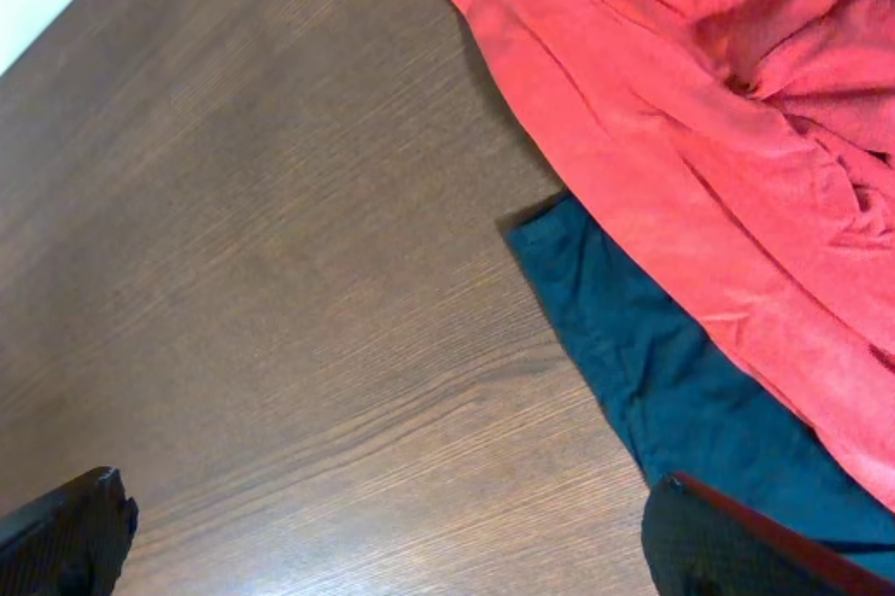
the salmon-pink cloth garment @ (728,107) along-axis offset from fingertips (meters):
0.214
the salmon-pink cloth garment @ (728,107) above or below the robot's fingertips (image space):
above
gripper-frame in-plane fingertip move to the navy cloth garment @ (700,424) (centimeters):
17.4 right; 12.4 down
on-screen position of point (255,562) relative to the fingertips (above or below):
below
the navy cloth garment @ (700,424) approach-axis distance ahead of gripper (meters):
0.183
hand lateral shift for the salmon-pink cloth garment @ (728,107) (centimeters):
16.5 right
